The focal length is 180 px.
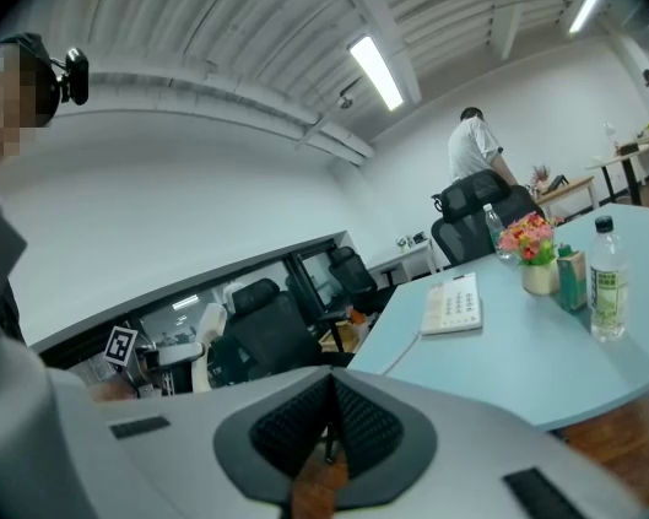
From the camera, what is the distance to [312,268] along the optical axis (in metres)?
2.476

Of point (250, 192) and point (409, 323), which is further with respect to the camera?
point (250, 192)

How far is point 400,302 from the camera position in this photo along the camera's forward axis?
0.739 m

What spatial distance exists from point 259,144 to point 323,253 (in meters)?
1.691

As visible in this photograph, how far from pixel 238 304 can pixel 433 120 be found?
336.7cm

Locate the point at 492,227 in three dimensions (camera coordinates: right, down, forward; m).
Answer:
(0.653, -0.137, 0.565)

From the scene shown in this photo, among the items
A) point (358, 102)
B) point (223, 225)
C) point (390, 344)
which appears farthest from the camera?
point (358, 102)

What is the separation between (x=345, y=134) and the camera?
2.086 m

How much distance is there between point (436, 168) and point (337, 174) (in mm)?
1592

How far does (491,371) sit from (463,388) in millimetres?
61

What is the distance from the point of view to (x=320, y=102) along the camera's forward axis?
1.973 m

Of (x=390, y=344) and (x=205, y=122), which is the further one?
(x=205, y=122)

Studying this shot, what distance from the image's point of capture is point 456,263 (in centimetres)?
78.9

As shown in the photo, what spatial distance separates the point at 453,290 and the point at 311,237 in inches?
69.27

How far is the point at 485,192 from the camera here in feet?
2.118

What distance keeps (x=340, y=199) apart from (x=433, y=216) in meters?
1.462

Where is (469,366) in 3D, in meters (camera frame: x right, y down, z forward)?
(0.274, 0.200, 0.261)

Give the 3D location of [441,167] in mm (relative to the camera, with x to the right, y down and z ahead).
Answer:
(1660, -1362, 2268)

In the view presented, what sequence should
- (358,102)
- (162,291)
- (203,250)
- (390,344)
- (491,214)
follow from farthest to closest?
(358,102)
(203,250)
(162,291)
(491,214)
(390,344)

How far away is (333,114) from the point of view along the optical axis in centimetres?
165.3

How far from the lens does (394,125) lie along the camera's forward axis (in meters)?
2.515

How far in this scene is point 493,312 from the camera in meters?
0.348

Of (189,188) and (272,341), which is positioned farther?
(189,188)
